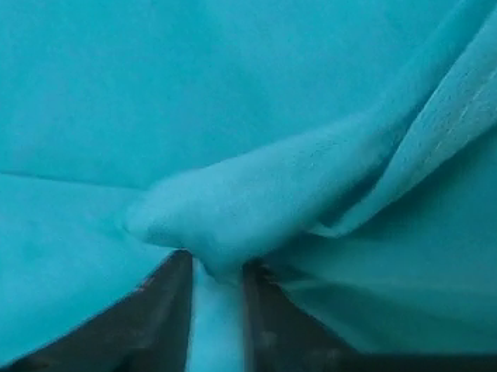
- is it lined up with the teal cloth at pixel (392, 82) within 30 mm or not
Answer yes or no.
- no
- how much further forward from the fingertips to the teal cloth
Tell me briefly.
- Estimated 23 mm.
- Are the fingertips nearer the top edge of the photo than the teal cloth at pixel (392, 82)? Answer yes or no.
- No.
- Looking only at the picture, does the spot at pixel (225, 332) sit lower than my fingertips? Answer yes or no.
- Yes.
